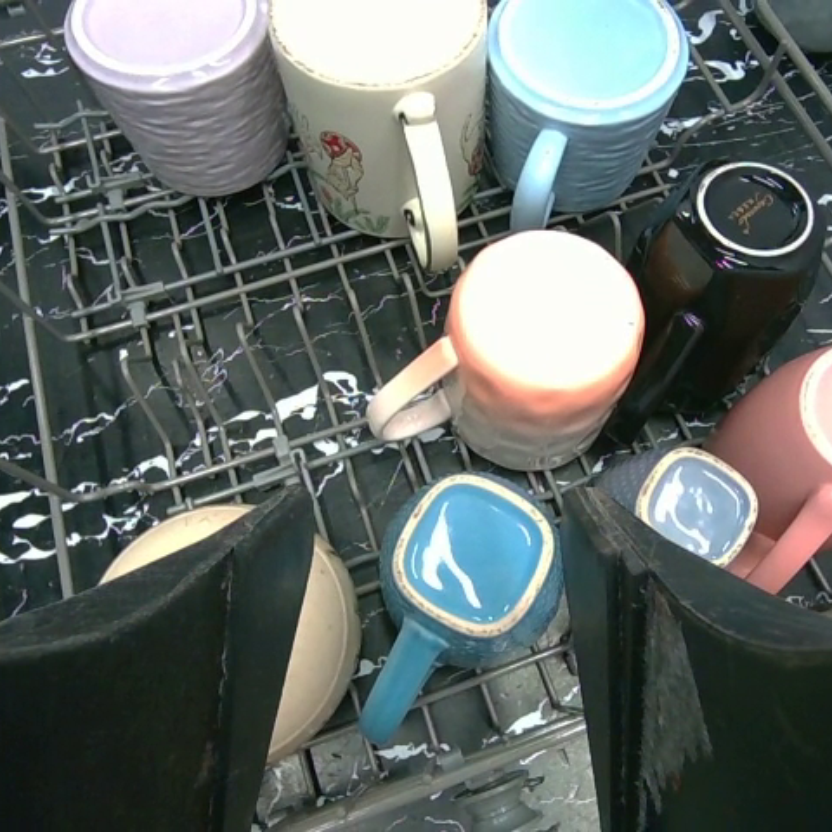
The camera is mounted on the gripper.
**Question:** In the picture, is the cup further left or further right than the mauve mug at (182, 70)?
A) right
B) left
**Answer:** A

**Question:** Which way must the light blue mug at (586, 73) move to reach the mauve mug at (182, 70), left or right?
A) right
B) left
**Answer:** B

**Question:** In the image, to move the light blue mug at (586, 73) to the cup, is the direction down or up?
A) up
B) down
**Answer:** B

